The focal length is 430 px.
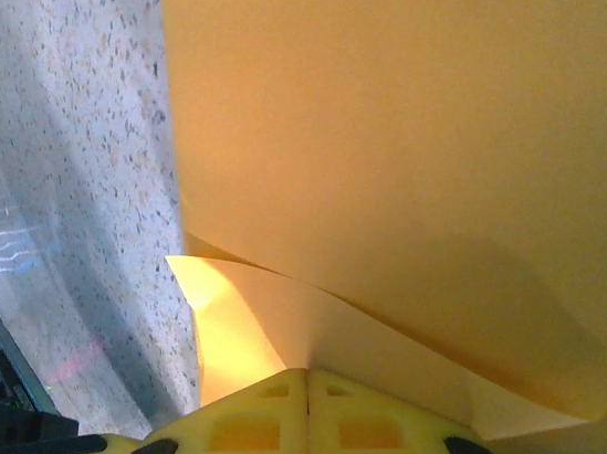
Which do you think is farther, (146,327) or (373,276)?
(146,327)

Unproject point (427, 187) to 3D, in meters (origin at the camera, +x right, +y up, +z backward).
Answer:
(0.018, 0.006, -0.064)

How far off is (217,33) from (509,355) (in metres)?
0.082

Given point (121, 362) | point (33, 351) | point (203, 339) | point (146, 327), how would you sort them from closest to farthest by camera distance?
1. point (203, 339)
2. point (146, 327)
3. point (121, 362)
4. point (33, 351)

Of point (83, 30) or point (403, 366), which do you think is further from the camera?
point (83, 30)

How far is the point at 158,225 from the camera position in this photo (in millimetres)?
131

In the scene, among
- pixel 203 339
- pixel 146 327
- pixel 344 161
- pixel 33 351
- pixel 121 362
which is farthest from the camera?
pixel 33 351

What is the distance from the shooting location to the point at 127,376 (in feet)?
0.595

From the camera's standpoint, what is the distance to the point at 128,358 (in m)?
0.175

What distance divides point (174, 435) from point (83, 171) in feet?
0.431

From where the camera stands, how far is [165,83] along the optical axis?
0.110 metres

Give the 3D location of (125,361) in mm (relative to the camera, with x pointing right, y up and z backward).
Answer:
(-74, -56, -179)

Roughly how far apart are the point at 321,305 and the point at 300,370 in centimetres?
1.4

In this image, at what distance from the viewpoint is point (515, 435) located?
63 mm

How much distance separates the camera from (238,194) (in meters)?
0.098

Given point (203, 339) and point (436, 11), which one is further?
point (203, 339)

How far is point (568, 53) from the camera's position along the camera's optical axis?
0.160 feet

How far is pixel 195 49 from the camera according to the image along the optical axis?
0.098 m

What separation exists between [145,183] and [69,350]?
0.548 ft

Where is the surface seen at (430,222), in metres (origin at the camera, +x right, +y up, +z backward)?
(0.019, 0.001, -0.065)

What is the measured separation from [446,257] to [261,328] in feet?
0.172

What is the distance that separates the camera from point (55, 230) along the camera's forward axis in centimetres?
21.0

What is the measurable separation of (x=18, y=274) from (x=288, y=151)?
0.976ft
